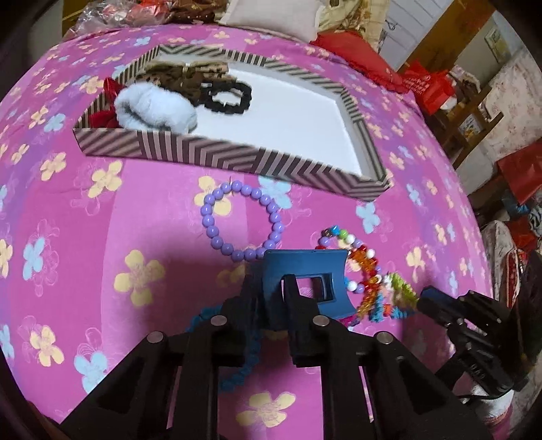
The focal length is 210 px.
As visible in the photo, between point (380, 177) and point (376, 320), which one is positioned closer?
point (376, 320)

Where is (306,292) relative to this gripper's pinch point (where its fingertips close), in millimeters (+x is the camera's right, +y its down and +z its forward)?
(28, 18, 30)

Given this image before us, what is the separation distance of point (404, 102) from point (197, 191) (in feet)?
2.697

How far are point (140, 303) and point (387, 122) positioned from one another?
0.538m

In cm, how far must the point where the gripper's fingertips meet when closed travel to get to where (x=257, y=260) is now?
3.1

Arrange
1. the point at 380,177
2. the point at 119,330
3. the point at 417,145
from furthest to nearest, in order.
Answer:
the point at 417,145 > the point at 380,177 > the point at 119,330

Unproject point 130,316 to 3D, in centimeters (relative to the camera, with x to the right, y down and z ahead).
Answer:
(-9.8, 6.2, 11.2)

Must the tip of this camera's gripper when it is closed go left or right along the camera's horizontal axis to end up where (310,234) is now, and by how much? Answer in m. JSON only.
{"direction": "right", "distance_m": 0.036}

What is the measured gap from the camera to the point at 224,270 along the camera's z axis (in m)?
0.149

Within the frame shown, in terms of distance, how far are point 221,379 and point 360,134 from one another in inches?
12.54

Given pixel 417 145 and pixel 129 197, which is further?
pixel 417 145

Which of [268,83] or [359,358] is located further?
[268,83]

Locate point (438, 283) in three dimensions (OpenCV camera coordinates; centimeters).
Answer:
(24.8, 8.3, 22.7)

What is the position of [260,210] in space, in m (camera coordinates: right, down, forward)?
(-0.009, -0.015, 0.179)

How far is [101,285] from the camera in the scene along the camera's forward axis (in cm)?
11.1

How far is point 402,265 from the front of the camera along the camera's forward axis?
8.31 inches

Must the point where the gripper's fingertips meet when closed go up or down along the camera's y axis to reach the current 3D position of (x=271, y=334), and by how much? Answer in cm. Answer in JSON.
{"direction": "down", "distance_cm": 4.4}

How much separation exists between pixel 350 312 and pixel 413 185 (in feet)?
0.947

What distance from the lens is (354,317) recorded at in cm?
15.9

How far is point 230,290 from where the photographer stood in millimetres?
144

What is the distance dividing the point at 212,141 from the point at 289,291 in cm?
12.1

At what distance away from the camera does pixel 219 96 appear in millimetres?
224

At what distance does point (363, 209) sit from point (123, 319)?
0.833 feet

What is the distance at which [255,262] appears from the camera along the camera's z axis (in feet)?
0.506

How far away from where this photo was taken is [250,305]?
0.090 meters

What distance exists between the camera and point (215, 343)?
0.067 m

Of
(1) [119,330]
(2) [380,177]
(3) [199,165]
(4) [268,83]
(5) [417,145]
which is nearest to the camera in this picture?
(1) [119,330]
